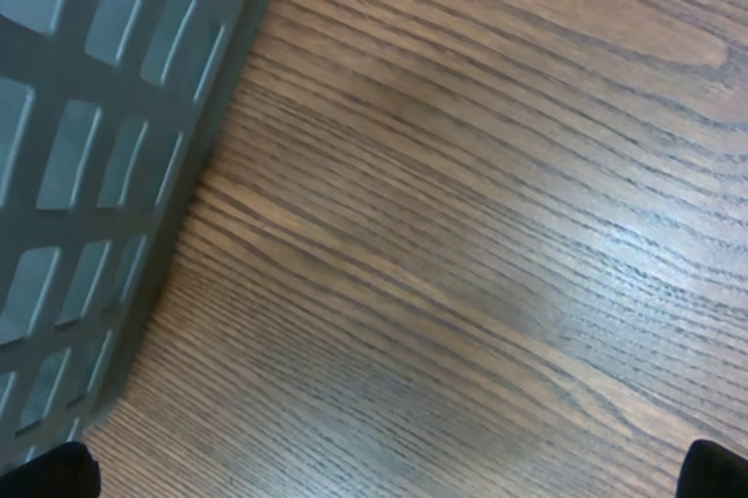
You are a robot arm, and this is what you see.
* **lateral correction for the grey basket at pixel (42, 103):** left
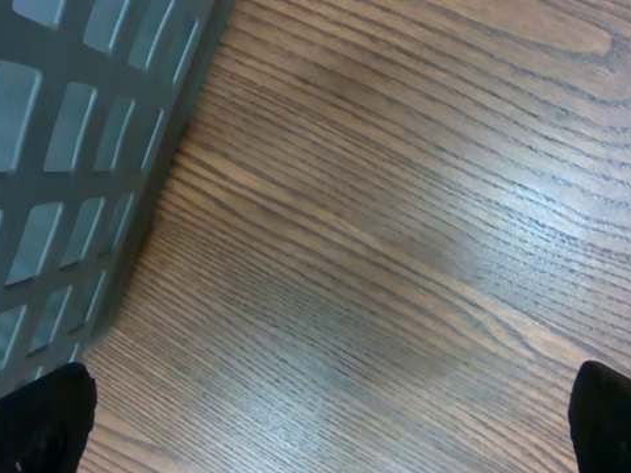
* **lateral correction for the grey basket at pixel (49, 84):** left
